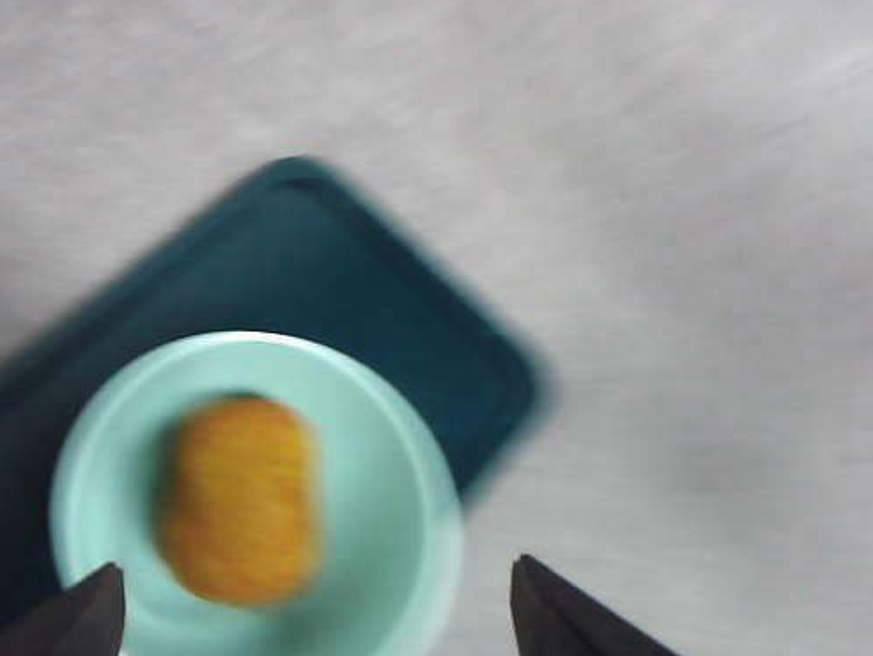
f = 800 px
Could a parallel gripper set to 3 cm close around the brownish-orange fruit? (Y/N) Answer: N.
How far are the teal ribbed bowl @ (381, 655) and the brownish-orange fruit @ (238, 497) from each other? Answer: 6.8 cm.
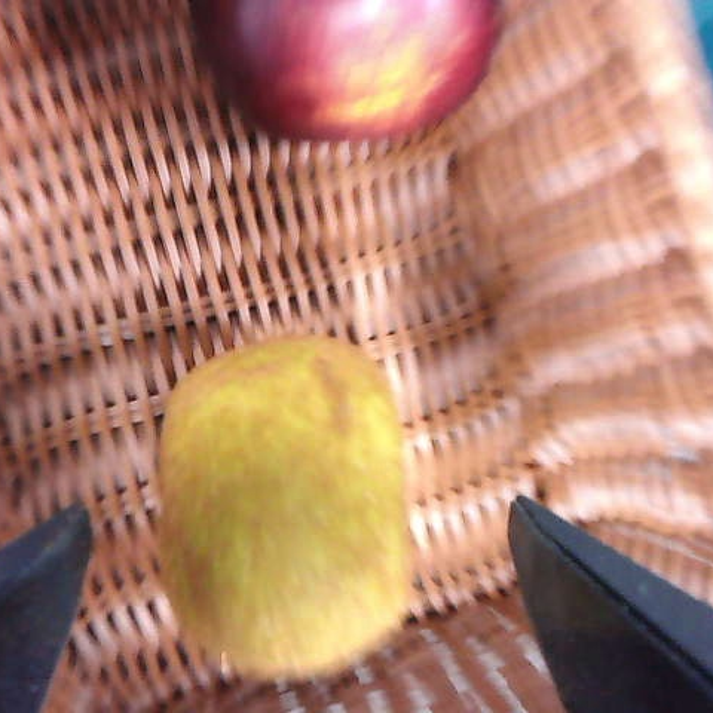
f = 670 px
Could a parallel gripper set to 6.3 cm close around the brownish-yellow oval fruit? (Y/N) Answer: Y.
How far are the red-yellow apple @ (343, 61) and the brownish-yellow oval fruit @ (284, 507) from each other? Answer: 8.8 cm.
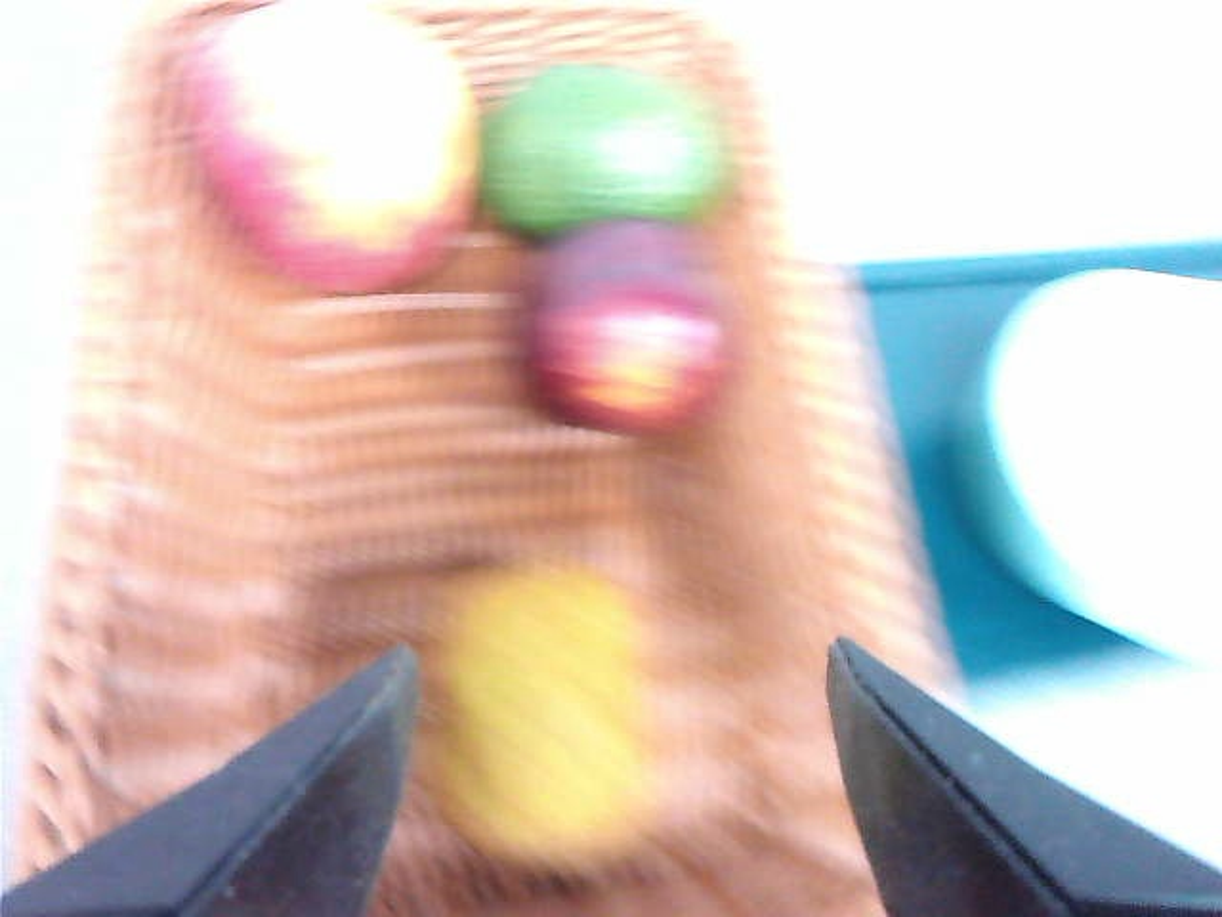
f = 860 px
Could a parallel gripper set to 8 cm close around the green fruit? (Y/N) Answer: Y.
